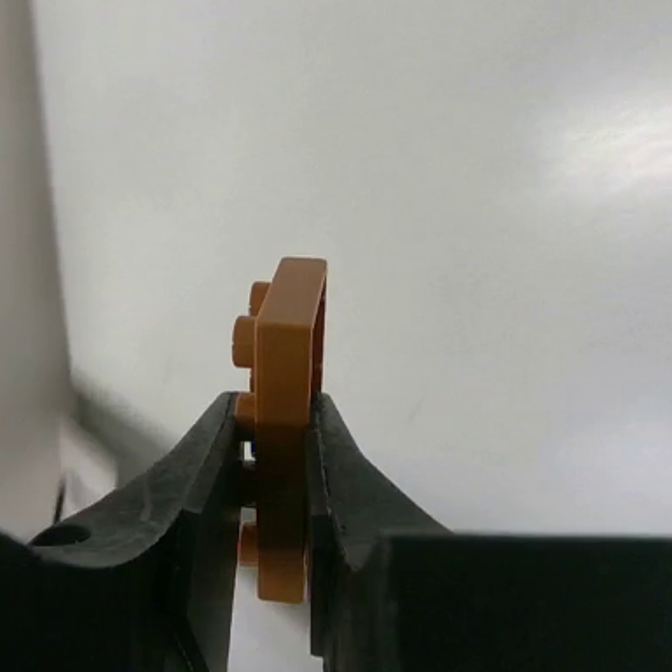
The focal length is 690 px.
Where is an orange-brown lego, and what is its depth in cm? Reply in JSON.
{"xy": [276, 339], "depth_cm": 11.6}
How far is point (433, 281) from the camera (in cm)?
31.3
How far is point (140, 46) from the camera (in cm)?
52.0
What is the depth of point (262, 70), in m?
0.40
